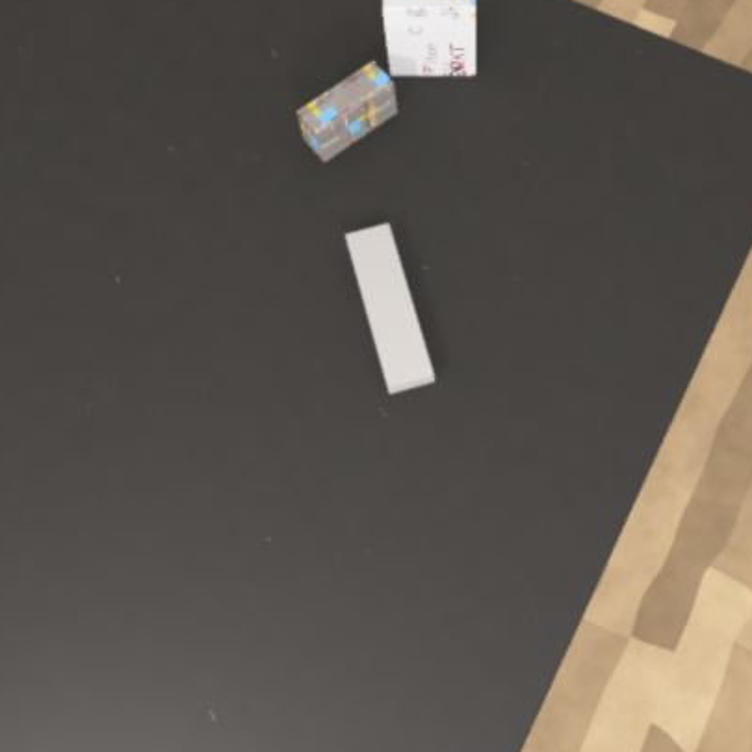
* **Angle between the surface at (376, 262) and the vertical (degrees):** 90
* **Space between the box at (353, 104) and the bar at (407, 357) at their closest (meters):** 0.074
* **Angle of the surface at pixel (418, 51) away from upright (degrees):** 0
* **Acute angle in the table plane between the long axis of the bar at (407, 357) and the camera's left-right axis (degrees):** 75
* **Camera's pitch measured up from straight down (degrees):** 20
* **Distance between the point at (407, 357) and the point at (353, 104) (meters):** 0.204
